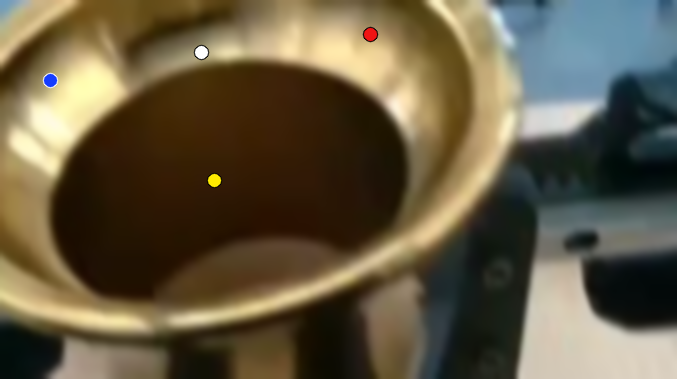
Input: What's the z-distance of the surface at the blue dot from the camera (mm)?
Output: around 81 mm
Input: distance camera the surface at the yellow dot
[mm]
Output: around 89 mm
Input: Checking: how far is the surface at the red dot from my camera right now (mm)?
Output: around 81 mm
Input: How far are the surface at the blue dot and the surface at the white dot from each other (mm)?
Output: around 15 mm
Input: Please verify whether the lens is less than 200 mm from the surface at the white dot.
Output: yes
